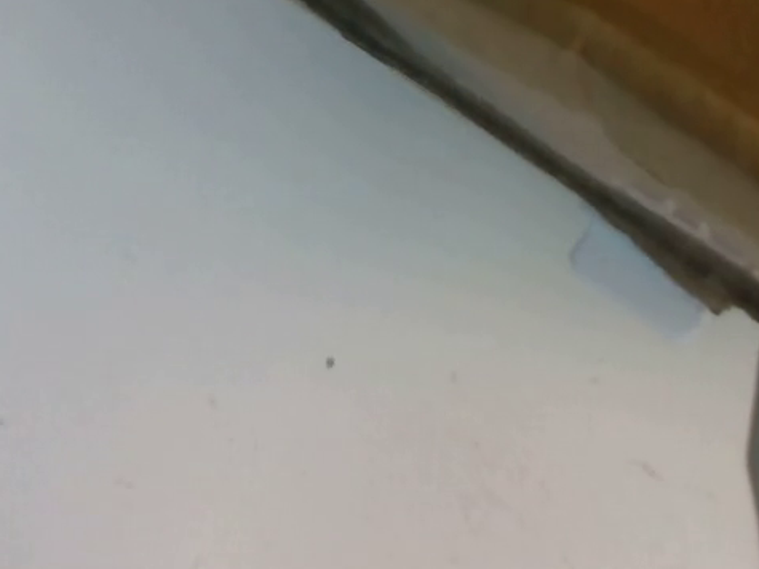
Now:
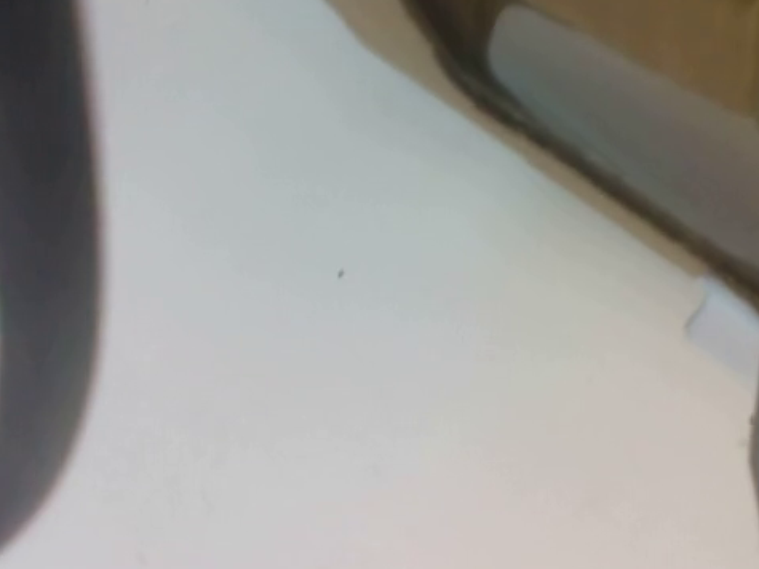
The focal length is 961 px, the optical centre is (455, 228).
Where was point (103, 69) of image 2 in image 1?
out of view
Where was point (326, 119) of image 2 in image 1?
out of view
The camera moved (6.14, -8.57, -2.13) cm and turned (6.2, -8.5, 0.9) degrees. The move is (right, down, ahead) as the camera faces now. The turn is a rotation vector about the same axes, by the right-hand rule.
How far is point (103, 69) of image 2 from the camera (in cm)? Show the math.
Match in image 1: out of view, so can't triangulate
Depth ≈ 52.0 cm
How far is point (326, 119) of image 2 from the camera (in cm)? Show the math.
Match in image 1: out of view, so can't triangulate
Depth ≈ 46.7 cm
